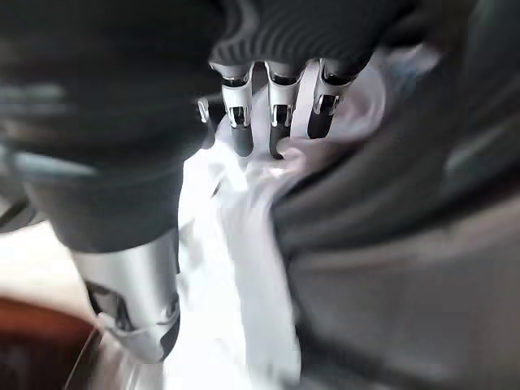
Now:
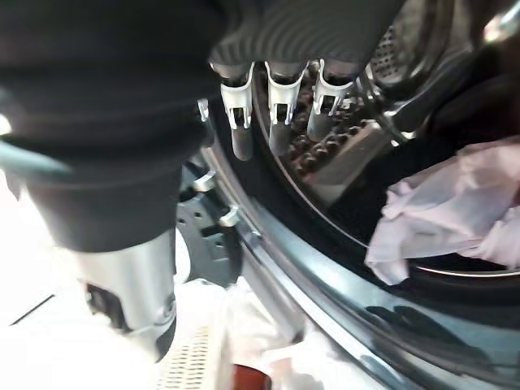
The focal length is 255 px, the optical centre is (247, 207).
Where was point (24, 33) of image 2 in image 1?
on the gripper
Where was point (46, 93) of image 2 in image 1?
on the gripper
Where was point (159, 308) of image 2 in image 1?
on the gripper
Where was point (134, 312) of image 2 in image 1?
on the gripper
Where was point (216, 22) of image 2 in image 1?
on the gripper
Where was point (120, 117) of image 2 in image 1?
on the gripper
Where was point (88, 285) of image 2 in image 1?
on the gripper
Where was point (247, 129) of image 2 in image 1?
on the gripper
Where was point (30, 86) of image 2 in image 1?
on the gripper
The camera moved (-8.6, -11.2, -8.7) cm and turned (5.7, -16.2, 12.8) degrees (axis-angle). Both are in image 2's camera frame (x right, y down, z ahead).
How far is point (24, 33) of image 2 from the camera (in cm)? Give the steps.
Same point in image 1: it moves with the camera, so can't triangulate
Estimated depth ~ 3.8 cm
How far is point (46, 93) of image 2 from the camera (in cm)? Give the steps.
Same point in image 1: it moves with the camera, so can't triangulate
Estimated depth ~ 4.4 cm
